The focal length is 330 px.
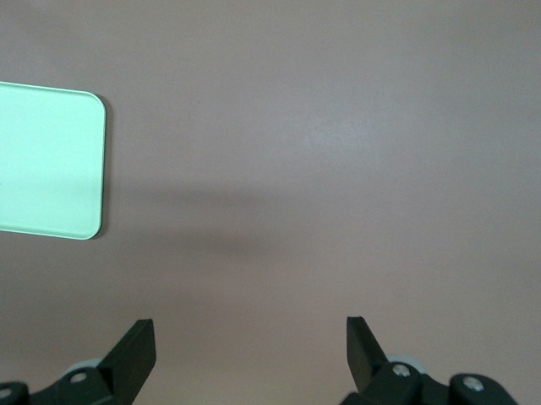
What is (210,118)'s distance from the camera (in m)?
0.574

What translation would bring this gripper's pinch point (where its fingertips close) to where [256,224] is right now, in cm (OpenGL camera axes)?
(-1.9, 2.3, -43.5)

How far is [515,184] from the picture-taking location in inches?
22.76

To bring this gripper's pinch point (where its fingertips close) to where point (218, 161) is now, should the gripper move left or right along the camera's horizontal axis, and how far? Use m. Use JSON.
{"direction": "left", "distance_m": 0.086}

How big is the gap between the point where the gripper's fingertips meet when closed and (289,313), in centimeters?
48.4

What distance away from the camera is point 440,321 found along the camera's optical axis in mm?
618

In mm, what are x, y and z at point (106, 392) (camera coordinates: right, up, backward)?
(-47, -54, -92)

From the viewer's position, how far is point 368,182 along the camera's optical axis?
1.916 ft

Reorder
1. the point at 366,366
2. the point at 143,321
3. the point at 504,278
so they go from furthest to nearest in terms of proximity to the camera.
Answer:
the point at 504,278, the point at 143,321, the point at 366,366

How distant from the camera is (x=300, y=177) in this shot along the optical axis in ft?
1.921

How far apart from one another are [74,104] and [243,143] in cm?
30.4

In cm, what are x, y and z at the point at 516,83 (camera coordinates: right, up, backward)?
(41.6, 20.7, -55.4)

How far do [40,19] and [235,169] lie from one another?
41.8 cm

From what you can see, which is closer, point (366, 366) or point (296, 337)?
point (366, 366)

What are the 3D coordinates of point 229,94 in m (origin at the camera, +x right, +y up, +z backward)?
(-0.075, 0.191, -0.567)

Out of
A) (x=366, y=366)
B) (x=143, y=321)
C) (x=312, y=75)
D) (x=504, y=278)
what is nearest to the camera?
(x=366, y=366)

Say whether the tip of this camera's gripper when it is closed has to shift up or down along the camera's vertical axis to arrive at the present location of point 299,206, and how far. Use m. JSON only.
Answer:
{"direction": "up", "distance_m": 0.055}

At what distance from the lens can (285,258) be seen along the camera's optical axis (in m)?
0.607

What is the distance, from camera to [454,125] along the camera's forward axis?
1.858 ft

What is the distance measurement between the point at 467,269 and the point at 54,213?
772 millimetres

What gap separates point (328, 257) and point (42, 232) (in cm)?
53.3

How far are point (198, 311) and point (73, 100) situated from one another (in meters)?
0.445

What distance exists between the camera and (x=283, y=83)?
0.563 metres

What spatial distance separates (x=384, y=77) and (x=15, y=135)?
0.659 meters

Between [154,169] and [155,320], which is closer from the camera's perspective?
[154,169]

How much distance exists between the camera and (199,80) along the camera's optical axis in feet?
1.854

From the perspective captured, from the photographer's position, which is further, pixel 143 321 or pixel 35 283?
pixel 35 283
